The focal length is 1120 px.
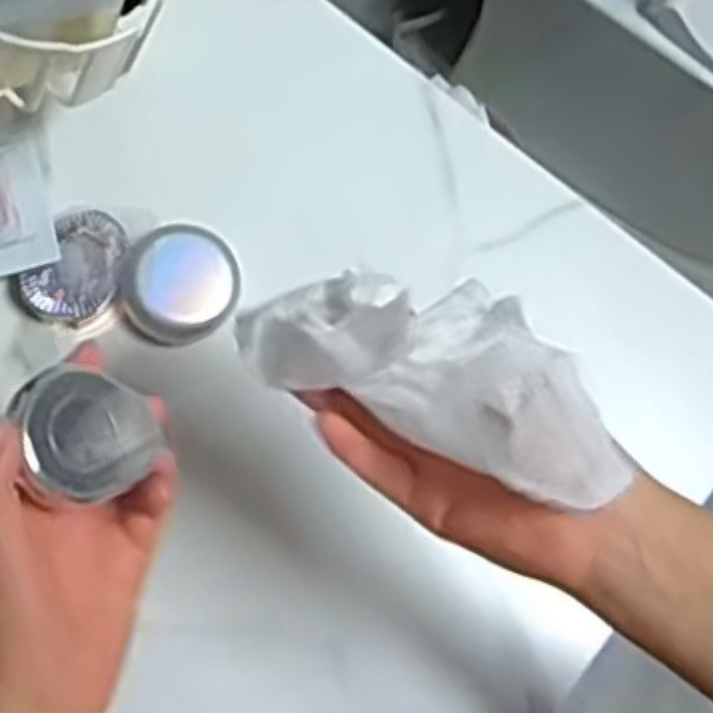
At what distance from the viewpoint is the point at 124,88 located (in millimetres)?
663

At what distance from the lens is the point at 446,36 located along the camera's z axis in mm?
1469

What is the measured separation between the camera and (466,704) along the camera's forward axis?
59.1 centimetres

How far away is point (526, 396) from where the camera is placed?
435 millimetres

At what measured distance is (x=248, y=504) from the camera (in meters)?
0.60

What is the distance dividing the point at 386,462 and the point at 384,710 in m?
0.19

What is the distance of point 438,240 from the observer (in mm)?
677

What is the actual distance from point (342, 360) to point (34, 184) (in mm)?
271

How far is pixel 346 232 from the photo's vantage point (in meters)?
0.69

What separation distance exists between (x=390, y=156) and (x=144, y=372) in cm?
20.6

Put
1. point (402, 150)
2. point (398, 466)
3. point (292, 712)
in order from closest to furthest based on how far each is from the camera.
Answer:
point (398, 466) < point (292, 712) < point (402, 150)

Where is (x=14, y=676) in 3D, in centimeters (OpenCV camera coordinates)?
(-12.5, 11.6, 40.8)

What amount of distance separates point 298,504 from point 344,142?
0.738ft

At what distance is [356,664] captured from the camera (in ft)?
1.95

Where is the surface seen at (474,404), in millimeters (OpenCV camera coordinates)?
(42, 16, 429)

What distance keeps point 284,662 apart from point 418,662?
0.220 feet

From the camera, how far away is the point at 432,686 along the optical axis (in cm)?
59.2

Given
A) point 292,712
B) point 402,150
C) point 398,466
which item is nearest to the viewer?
point 398,466

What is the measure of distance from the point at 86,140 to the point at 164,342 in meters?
0.15

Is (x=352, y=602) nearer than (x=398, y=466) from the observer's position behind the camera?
No

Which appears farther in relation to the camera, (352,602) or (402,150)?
(402,150)

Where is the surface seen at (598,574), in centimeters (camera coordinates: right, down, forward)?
(8.4, 7.6, 43.2)

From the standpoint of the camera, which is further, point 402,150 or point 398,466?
point 402,150
